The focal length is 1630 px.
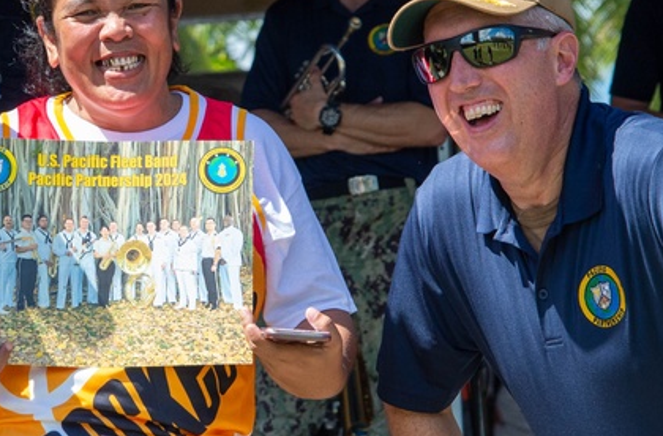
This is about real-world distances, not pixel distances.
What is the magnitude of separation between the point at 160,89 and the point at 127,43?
0.41 feet

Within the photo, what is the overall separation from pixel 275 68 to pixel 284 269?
289 centimetres

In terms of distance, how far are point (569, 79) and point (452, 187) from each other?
320 mm

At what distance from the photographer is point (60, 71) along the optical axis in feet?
11.2

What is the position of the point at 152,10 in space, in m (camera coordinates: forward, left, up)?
(3.20, 0.35, 0.41)

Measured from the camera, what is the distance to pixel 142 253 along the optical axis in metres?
3.05

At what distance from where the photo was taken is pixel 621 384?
10.4ft

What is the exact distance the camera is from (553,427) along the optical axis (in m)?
3.31

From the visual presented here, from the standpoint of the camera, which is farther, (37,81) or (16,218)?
(37,81)

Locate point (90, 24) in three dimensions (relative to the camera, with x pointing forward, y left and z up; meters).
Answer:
(3.17, 0.47, 0.38)

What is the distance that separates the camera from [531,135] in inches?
127

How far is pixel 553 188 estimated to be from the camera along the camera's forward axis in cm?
329

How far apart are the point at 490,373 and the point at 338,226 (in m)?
3.81

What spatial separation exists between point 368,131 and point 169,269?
274 centimetres

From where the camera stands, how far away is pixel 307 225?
323 cm

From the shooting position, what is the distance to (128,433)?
3.00 meters

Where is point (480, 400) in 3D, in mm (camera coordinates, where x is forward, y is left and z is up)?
(6318, -566, -697)

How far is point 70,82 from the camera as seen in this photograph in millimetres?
3253

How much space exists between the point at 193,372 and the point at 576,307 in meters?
0.75
